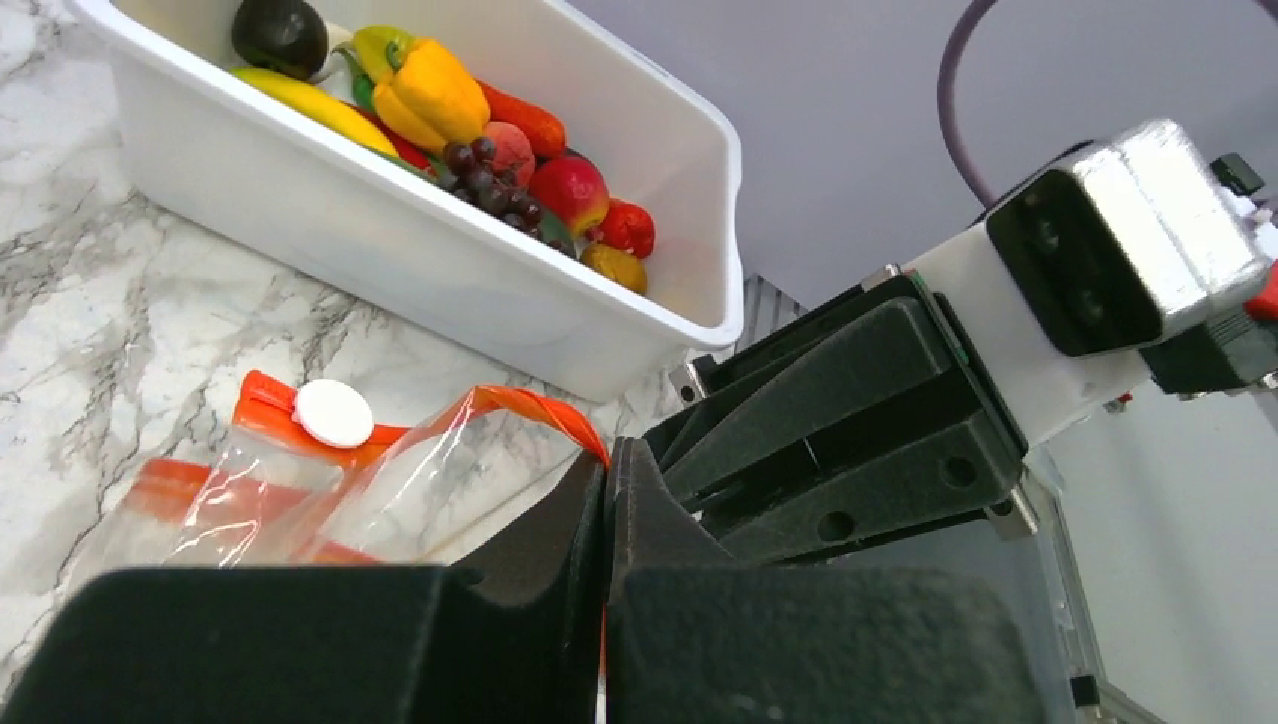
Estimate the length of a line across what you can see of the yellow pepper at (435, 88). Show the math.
Real size ≈ 7.6 cm
Opposite edges: (394, 130), (460, 64)
Apparent size = √((460 - 394)² + (130 - 64)²) = 93 px
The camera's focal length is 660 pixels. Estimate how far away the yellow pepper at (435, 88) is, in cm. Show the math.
Distance from the camera = focal length · real size / apparent size = 660 · 7.6 / 93 = 53.9 cm
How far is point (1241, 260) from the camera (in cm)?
12.3
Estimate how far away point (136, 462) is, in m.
0.345
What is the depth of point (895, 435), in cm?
16.6
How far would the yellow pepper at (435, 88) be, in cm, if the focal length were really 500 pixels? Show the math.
Distance from the camera = focal length · real size / apparent size = 500 · 7.6 / 93 = 40.9 cm
